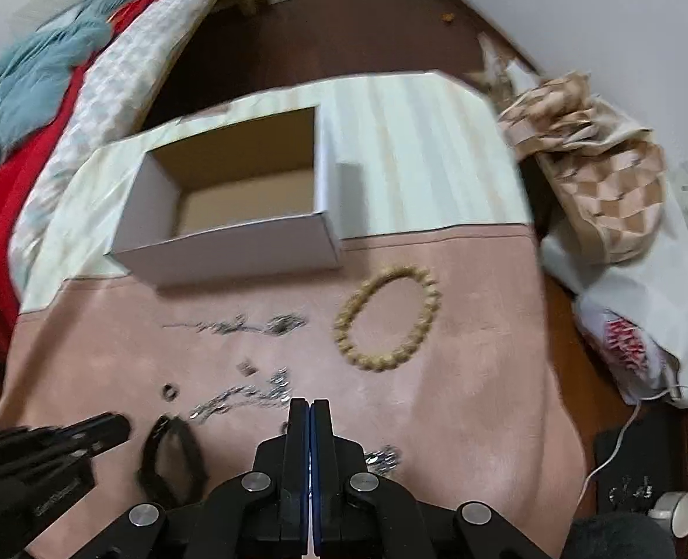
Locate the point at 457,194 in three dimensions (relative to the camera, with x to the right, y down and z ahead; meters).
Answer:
(0.098, -0.074, 0.295)

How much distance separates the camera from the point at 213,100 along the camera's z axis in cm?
126.0

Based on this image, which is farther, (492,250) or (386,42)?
(386,42)

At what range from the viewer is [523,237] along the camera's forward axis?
0.269 m

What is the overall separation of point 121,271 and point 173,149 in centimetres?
13.7

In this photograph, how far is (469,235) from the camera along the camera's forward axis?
276 millimetres

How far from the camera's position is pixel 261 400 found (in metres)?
0.243

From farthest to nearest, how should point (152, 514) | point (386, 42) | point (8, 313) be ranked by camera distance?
point (386, 42) > point (8, 313) > point (152, 514)

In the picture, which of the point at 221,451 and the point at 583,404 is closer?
the point at 221,451

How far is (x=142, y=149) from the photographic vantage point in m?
0.420

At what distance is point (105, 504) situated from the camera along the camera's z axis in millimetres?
215

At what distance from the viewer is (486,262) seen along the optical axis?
26.4 cm

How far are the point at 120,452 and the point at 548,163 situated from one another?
0.764 m

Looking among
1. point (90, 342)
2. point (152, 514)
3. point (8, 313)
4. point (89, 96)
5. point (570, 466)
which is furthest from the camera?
point (89, 96)

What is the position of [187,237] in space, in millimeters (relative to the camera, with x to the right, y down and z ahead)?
(-108, -31, 234)

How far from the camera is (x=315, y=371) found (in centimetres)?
24.7

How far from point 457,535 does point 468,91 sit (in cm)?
39.8

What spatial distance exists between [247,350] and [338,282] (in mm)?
87

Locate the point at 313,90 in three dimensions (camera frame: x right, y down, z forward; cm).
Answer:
(-3.1, -23.3, 39.8)

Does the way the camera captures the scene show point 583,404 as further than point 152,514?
Yes

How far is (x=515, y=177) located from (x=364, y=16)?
165.8 centimetres

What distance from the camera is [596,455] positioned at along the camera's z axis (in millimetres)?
516

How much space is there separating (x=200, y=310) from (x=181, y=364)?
0.048m
